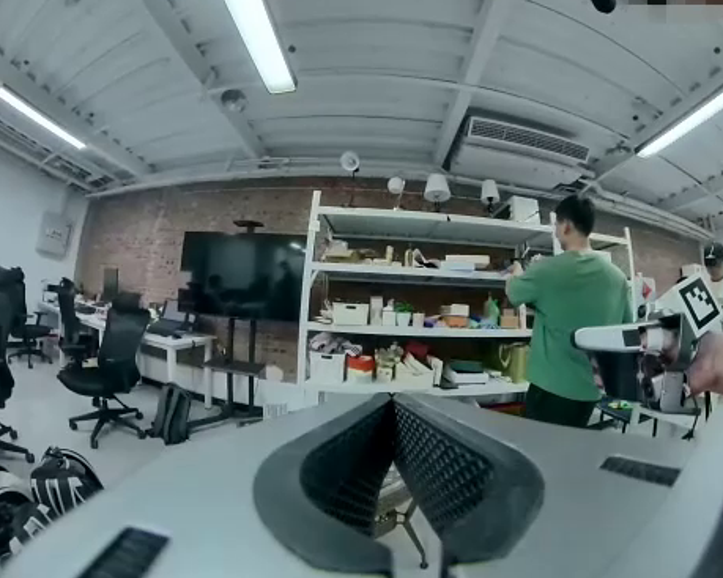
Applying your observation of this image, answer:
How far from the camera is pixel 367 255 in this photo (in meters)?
1.93

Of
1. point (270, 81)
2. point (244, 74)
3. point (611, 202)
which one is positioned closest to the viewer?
point (270, 81)

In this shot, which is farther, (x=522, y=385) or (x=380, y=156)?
(x=380, y=156)

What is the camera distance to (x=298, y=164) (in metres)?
2.37

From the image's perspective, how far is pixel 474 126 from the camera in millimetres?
1566

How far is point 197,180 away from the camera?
2523 mm

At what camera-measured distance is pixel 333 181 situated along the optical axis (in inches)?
96.95

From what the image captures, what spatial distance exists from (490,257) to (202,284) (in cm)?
273.4

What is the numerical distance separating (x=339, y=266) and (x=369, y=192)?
1.16 metres

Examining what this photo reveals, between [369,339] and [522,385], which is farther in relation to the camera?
[369,339]

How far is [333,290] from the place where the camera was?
2301 mm

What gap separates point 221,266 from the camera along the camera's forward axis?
1919 millimetres

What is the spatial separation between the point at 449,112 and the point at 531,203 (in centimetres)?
107.6

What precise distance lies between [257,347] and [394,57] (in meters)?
2.82

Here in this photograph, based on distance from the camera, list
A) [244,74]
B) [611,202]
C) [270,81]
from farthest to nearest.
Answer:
1. [611,202]
2. [244,74]
3. [270,81]

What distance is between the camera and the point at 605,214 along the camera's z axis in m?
2.14

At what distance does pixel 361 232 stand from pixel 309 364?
1.27m

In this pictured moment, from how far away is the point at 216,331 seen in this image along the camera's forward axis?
7.803 feet

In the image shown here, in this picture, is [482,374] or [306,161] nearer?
[482,374]

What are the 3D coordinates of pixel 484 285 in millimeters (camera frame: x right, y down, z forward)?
(1208, -23, 2140)

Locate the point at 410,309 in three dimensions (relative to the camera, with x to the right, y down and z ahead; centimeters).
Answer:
(35.8, 15.5, 172.2)

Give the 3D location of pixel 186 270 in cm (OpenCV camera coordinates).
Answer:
(-156.7, -15.1, 191.7)

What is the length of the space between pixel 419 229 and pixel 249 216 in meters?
1.86
